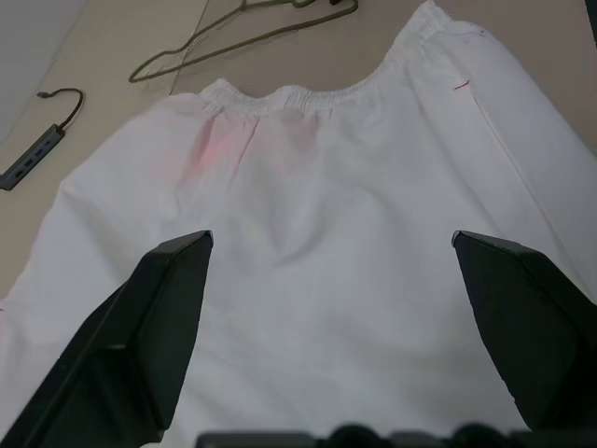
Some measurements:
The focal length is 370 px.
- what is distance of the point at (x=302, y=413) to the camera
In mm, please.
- about 188 millimetres
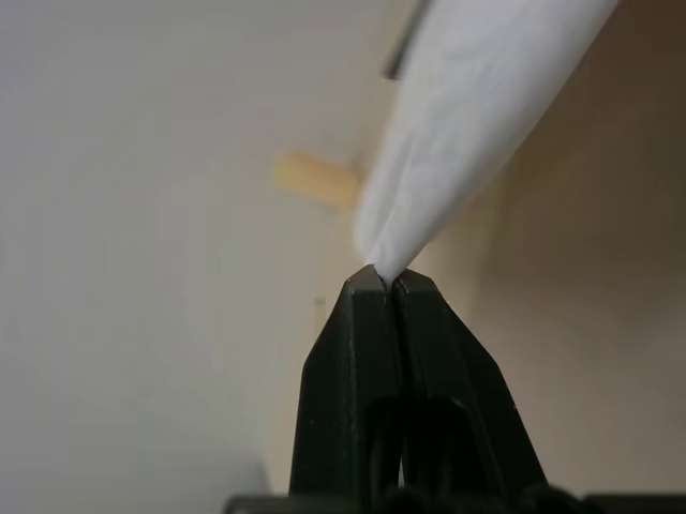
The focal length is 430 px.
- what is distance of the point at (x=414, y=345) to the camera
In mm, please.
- about 67 millimetres
